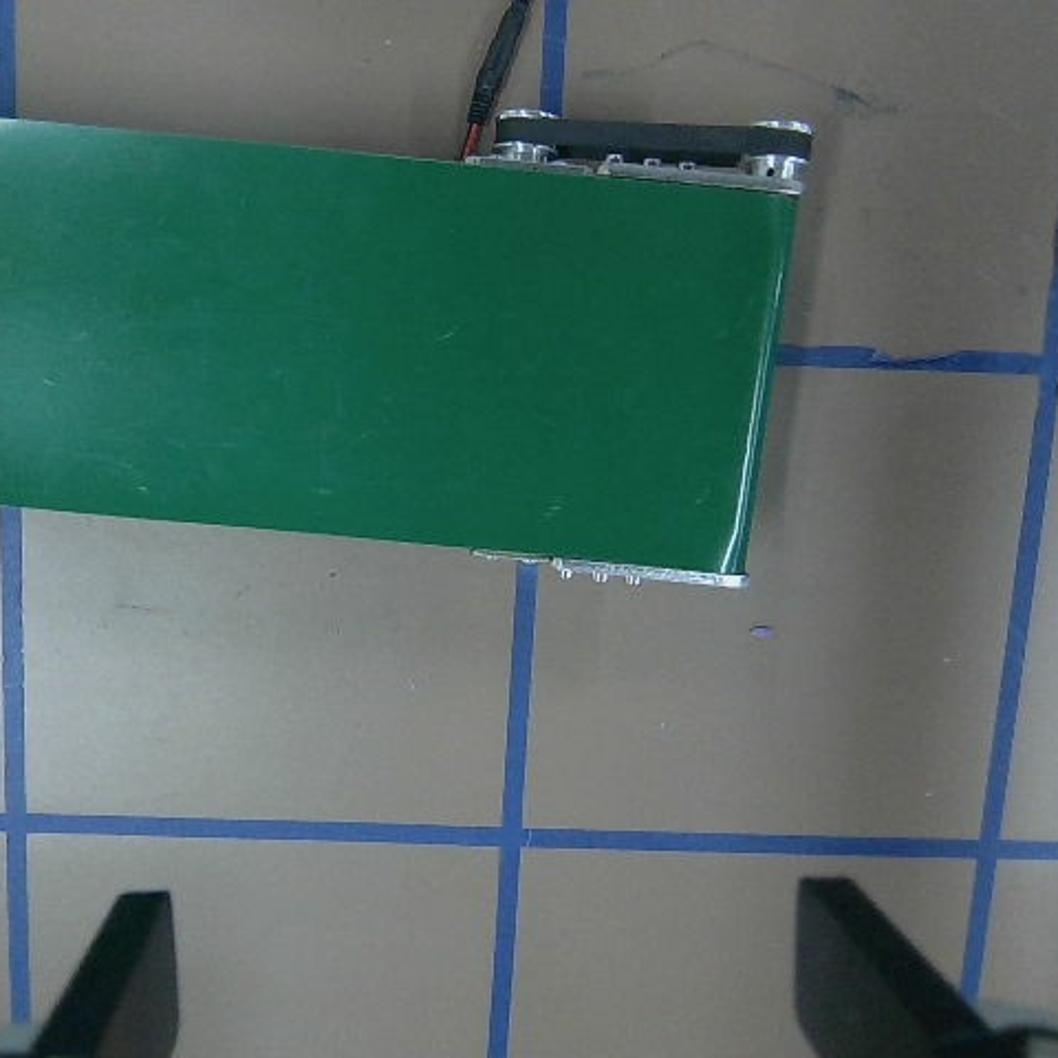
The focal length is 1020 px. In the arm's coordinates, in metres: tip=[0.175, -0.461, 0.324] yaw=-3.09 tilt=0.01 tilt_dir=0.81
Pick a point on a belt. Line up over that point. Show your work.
Belt: pixel (221, 331)
Where the gripper would land: (433, 584)
Offset right in the image: about -0.083 m
Offset up in the image: about 0.113 m
Image right, in the arm's axes = (cos(yaw), sin(yaw)) = (cos(-3.09), sin(-3.09)) = (-0.999, -0.052)
Image up, in the arm's axes = (-sin(yaw), cos(yaw)) = (0.052, -0.999)
Move = offset right * image right + offset up * image up = -0.083 * (-0.999, -0.052) + 0.113 * (0.052, -0.999) = (0.089, -0.109) m
Target = tip + move = (0.175, -0.461) + (0.089, -0.109) = (0.264, -0.570) m
Length of the move = sqrt(0.089^2 + (-0.109)^2) = 0.141 m
Lined up before the move (within 0.02 m)? 0.141 >= 0.02, so no
